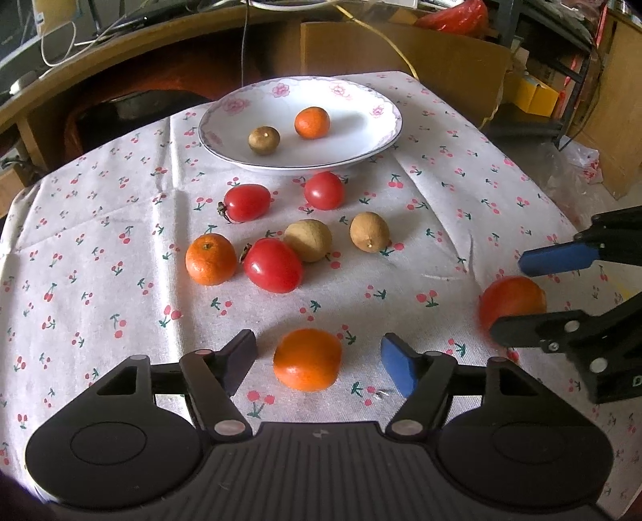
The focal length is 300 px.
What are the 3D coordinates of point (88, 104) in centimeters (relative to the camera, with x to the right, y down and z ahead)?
(-34.2, -24.4, 29.0)

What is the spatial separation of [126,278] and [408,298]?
0.191m

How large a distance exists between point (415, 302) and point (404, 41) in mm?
393

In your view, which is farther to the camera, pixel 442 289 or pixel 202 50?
pixel 202 50

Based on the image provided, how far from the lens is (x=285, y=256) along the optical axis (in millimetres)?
166

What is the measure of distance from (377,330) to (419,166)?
6.22 inches

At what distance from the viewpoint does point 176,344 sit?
6.17 inches

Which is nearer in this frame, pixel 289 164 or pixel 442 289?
pixel 442 289

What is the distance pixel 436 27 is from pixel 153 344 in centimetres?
54.3

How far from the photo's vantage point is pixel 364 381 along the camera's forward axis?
15.1cm

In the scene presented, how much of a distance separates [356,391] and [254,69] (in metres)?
0.539

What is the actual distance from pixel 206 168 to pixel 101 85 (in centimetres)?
31.4

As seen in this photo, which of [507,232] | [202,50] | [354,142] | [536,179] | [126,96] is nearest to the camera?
[507,232]

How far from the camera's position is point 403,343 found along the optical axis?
4.81 inches

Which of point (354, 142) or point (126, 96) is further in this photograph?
point (126, 96)

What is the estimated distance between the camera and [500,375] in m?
0.078

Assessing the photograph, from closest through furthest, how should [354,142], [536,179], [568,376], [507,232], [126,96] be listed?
[568,376] → [507,232] → [354,142] → [126,96] → [536,179]

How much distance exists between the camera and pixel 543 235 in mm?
208

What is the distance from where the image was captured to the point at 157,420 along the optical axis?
5.7 centimetres

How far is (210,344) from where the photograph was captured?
0.159 metres

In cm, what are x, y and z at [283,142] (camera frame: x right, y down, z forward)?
(-3.3, -11.5, 25.4)

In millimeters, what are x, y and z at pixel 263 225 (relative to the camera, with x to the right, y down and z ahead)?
(-41, -31, 210)

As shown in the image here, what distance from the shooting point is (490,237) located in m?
0.204
